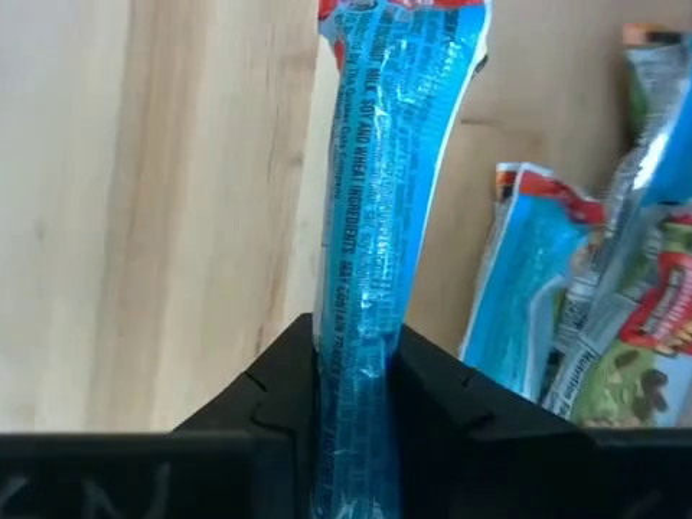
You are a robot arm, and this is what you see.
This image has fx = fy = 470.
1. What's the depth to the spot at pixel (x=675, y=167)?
15.5 cm.
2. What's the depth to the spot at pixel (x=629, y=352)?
14.7 cm.
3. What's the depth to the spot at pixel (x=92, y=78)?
17.2 cm.
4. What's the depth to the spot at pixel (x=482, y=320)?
15.5 cm.
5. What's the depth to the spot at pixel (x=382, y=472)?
7.9 cm.
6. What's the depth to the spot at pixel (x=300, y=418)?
6.2 cm.
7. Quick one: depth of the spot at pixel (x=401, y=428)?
8.2 cm.
